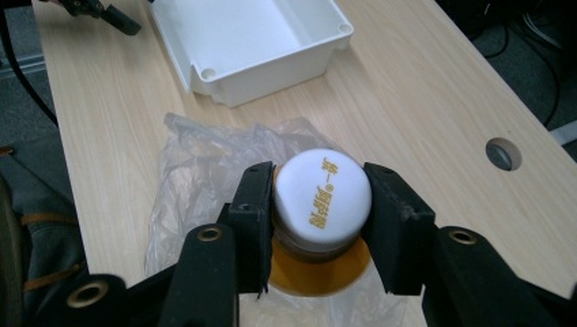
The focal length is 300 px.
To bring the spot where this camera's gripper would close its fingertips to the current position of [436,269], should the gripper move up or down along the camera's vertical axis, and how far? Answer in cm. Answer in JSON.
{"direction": "down", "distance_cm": 1.8}

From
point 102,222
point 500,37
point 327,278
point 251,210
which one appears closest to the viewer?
point 251,210

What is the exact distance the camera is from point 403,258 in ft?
0.237

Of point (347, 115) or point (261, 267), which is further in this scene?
point (347, 115)

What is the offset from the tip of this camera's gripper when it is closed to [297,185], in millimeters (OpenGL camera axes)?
(-6, 0, 26)

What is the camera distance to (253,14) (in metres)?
0.460

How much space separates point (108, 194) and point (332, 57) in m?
0.351

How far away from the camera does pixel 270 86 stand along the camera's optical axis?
1.267 feet

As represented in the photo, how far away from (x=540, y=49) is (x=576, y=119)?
0.397m

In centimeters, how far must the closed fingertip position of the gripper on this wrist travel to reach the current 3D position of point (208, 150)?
17.7

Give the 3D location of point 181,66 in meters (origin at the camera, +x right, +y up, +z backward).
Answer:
(-0.144, 0.131, -0.398)

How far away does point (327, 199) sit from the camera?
0.085 metres

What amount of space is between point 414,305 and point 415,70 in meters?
0.324

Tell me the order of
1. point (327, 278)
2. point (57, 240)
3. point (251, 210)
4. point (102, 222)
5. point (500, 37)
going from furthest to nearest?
point (500, 37) → point (57, 240) → point (102, 222) → point (327, 278) → point (251, 210)

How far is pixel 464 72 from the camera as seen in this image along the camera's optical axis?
1.469 feet

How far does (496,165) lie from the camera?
39.1cm

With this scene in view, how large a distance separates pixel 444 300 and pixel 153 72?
0.442 meters

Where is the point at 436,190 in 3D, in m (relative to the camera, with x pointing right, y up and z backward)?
(0.186, -0.034, -0.371)

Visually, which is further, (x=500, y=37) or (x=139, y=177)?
(x=500, y=37)

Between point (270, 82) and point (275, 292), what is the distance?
0.808 ft

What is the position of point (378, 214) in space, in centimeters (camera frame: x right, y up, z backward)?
(2.6, -1.5, -8.5)

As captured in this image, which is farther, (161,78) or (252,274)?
(161,78)

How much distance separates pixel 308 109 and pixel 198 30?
210mm

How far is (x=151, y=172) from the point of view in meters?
0.356

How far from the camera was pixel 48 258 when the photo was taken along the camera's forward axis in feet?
1.205

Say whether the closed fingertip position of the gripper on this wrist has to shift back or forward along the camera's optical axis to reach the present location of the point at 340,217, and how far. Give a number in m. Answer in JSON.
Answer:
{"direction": "back", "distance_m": 0.030}

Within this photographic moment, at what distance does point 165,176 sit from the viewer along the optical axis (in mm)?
256
